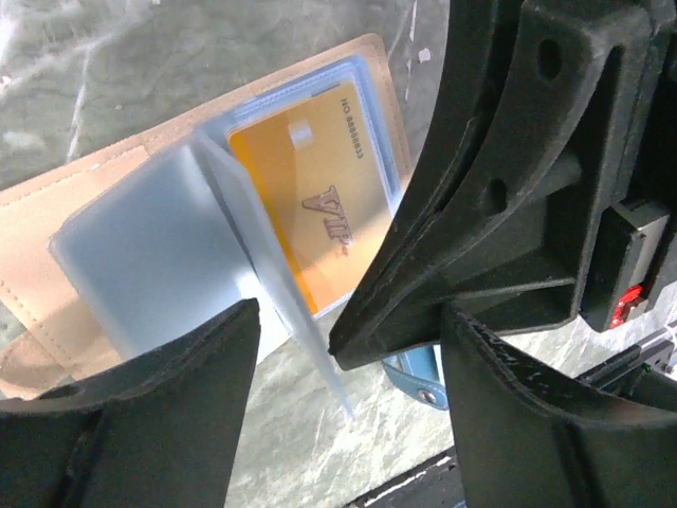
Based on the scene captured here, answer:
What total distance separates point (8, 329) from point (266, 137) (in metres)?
0.10

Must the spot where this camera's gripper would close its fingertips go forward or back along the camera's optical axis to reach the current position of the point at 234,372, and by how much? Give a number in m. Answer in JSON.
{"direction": "back", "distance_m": 0.025}

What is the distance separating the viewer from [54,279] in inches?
6.02

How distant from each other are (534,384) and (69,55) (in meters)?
0.15

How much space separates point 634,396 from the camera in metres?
0.46

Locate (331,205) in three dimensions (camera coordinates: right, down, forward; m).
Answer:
(-0.003, -0.020, 0.193)

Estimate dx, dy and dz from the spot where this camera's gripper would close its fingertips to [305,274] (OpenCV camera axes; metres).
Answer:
(-0.017, -0.010, 0.046)

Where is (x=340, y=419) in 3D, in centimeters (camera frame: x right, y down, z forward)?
(0.1, 9.1, 25.1)

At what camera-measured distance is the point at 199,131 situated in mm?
162

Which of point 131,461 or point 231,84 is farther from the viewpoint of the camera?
point 231,84

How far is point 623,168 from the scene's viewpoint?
0.10 meters

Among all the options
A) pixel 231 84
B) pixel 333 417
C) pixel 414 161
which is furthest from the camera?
pixel 333 417

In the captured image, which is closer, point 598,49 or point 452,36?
point 598,49

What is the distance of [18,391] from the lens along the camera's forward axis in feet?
0.52

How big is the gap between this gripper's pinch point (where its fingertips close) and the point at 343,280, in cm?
5.8

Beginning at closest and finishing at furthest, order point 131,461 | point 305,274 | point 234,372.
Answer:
point 131,461 < point 234,372 < point 305,274

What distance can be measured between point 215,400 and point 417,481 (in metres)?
0.26

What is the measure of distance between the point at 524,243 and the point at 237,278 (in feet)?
0.35

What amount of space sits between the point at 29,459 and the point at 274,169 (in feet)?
0.43

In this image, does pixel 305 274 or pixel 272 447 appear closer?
pixel 305 274

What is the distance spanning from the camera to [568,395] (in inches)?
2.86

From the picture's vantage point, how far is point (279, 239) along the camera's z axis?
183 mm

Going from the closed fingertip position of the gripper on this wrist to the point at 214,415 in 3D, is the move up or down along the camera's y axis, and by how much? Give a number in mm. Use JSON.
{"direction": "down", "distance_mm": 19}

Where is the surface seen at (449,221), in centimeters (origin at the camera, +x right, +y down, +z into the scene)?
(3.0, -0.9, 12.0)

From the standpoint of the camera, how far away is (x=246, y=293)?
0.623 ft

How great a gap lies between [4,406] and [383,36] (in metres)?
0.18

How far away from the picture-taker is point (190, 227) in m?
0.16
